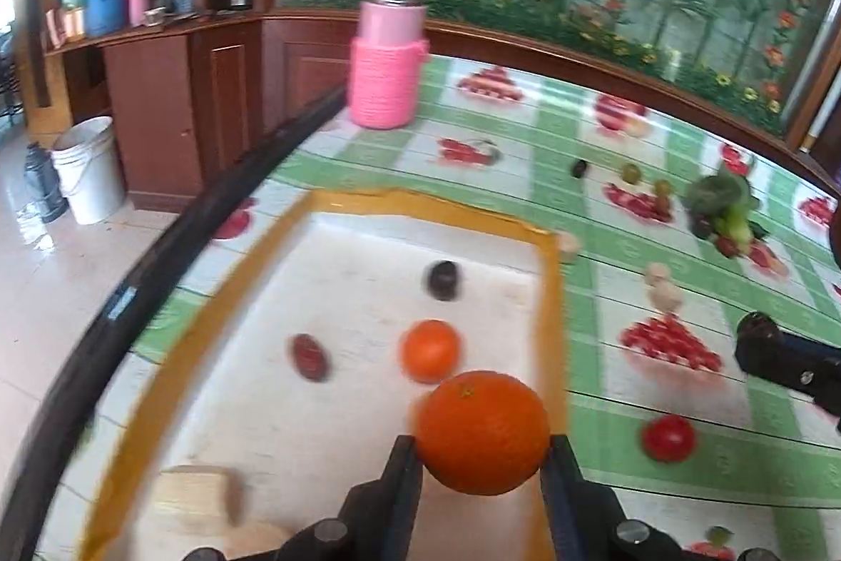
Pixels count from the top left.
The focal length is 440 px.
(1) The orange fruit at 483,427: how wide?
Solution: 1.3 in
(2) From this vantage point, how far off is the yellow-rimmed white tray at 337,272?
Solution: 11.2 in
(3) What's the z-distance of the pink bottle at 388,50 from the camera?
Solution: 14.4 in
